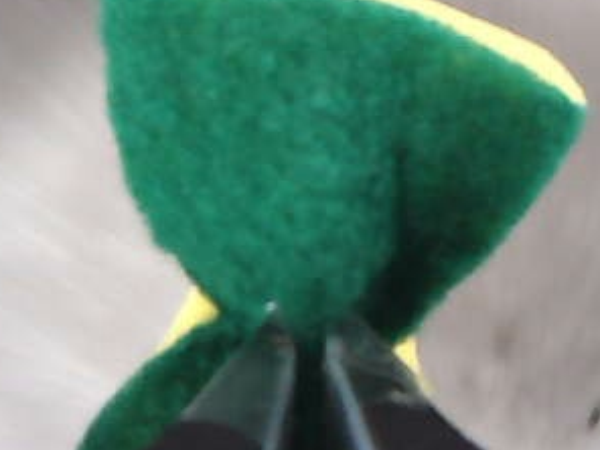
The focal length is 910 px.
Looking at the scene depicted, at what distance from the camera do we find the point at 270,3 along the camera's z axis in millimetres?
137

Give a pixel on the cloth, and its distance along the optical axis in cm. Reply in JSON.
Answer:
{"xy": [325, 144], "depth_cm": 13.5}

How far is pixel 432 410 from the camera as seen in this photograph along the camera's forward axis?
0.103 m

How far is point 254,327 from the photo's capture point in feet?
0.453

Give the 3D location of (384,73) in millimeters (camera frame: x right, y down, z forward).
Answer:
(13, -23, 137)

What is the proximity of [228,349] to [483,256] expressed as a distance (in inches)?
1.71

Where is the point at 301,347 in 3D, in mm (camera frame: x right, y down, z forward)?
(0, 16, 121)

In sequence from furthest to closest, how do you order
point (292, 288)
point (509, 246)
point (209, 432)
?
1. point (509, 246)
2. point (292, 288)
3. point (209, 432)

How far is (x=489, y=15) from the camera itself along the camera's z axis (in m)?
0.215

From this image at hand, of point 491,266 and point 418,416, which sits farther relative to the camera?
point 491,266

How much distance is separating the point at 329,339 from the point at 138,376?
0.035 meters

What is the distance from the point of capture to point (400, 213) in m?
0.141

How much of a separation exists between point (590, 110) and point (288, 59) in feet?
0.341

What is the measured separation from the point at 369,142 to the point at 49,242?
4.47 inches

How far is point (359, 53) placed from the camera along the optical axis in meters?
0.136

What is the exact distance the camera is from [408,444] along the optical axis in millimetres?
94

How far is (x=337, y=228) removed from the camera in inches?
5.33

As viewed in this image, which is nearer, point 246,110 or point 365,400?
point 365,400
